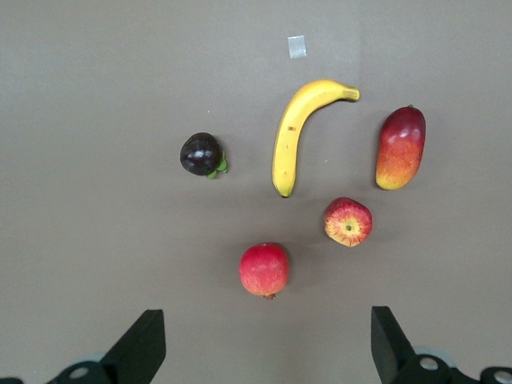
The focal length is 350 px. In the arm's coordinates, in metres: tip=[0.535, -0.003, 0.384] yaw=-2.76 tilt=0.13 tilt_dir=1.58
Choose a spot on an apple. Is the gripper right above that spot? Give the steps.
Apple: pixel (346, 217)
Going straight down, the gripper lands at: (297, 171)
Offset right in the image ≈ 0.071 m
Offset up in the image ≈ -0.056 m
Image right, in the arm's axes = (cos(yaw), sin(yaw)) = (cos(-2.76), sin(-2.76)) = (-0.928, -0.372)
Image up, in the arm's axes = (-sin(yaw), cos(yaw)) = (0.372, -0.928)
Move = offset right × image right + offset up × image up = 0.071 × (-0.928, -0.372) + (-0.056) × (0.372, -0.928) = (-0.087, 0.026) m
Goal = tip + move = (0.535, -0.003) + (-0.087, 0.026) = (0.448, 0.023) m
Distance to move = √((-0.087)² + 0.026²) = 0.091 m
Lined up (within 0.02 m)? 0.091 ≥ 0.02, so no
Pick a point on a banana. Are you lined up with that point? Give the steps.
Banana: pixel (318, 93)
Going straight down, the gripper lands at: (297, 171)
Offset right in the image ≈ 0.034 m
Offset up in the image ≈ 0.117 m
Image right, in the arm's axes = (cos(yaw), sin(yaw)) = (cos(-2.76), sin(-2.76)) = (-0.928, -0.372)
Image up, in the arm's axes = (-sin(yaw), cos(yaw)) = (0.372, -0.928)
Move = offset right × image right + offset up × image up = 0.034 × (-0.928, -0.372) + 0.117 × (0.372, -0.928) = (0.012, -0.121) m
Goal = tip + move = (0.535, -0.003) + (0.012, -0.121) = (0.547, -0.124) m
Distance to move = √(0.012² + (-0.121)²) = 0.122 m
Lined up (within 0.02 m)? 0.122 ≥ 0.02, so no
